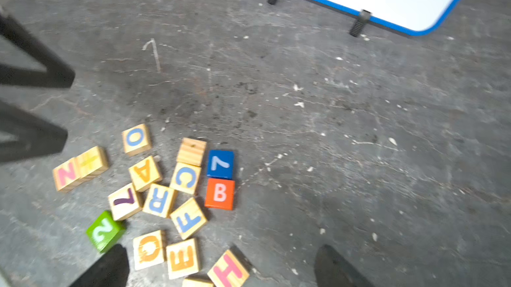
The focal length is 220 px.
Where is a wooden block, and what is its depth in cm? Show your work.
Position in the image: (183, 264)
Opposite edges: (167, 260), (197, 256)
Apparent span = √((197 - 167)² + (260 - 256)²) = 30 px
True span ≈ 3.1 cm
Depth = focal length × true span / apparent span = 220 × 3.1 / 30 = 22.7 cm
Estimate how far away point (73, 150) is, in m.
0.303
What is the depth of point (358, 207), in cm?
23.7
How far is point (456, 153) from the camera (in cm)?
24.7
